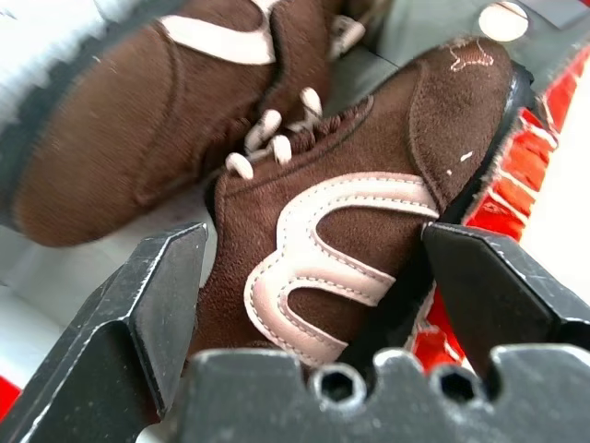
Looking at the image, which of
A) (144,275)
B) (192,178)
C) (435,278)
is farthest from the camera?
(192,178)

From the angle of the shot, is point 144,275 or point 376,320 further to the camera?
point 376,320

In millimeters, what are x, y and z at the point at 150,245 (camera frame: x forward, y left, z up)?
(79, 31, -6)

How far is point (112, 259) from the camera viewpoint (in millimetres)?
163

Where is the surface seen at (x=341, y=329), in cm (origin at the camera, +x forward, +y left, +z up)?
(10.3, -1.4, -3.1)

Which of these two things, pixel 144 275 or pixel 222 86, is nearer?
pixel 144 275

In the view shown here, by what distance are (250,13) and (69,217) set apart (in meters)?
0.088

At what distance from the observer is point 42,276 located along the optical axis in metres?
0.159

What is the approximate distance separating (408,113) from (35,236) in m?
0.123

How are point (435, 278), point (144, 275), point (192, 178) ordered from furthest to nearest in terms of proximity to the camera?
point (192, 178) > point (435, 278) > point (144, 275)

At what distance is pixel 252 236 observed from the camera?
109 mm

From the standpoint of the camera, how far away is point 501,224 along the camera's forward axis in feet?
0.353

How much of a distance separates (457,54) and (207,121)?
3.39 inches

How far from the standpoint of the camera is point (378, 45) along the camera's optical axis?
0.613 feet

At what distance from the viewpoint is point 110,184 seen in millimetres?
110

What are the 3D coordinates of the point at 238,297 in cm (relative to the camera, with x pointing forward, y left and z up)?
(10.5, 1.5, -2.2)

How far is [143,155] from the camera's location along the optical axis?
112 mm

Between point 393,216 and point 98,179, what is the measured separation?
0.088 meters

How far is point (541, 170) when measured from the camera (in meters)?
0.112

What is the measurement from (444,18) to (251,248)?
132 mm

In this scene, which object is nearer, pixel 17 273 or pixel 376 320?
pixel 376 320

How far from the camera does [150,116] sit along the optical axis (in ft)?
0.361
